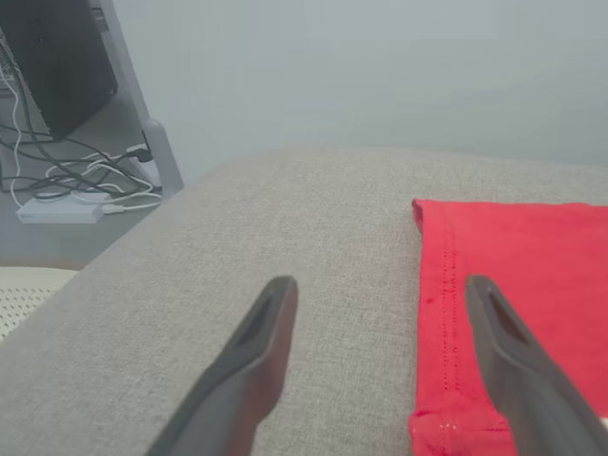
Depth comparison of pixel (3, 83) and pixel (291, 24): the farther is pixel (3, 83).
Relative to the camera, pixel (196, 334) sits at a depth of 225 millimetres.
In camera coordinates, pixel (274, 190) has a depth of 347 millimetres.
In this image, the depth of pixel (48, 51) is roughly 1473 millimetres.
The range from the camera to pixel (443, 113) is 623 millimetres.
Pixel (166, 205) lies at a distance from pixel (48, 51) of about 1372 millimetres.
